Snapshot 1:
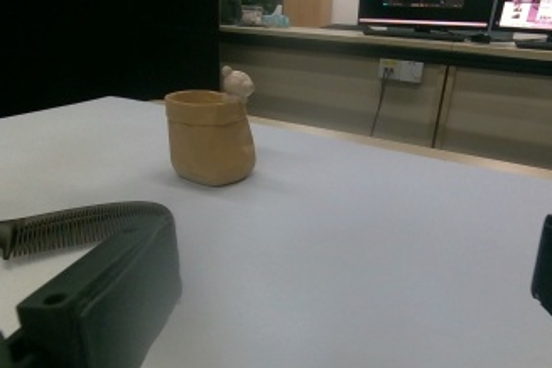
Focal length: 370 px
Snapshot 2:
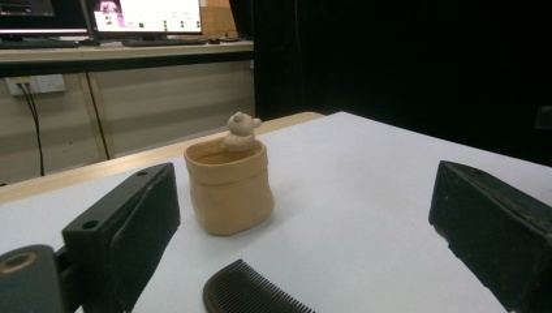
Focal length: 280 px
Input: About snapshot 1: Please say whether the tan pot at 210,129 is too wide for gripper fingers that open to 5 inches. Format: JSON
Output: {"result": false}
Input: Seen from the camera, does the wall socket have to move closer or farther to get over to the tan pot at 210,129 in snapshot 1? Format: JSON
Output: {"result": "closer"}
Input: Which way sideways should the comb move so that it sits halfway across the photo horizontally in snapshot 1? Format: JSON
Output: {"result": "right"}
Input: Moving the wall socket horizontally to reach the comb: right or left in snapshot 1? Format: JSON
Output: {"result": "left"}
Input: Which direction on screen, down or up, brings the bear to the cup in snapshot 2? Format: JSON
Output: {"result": "down"}
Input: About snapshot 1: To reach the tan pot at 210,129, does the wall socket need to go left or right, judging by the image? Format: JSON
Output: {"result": "left"}
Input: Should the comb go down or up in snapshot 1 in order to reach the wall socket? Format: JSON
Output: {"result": "up"}
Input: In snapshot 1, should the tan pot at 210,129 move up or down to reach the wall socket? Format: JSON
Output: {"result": "up"}
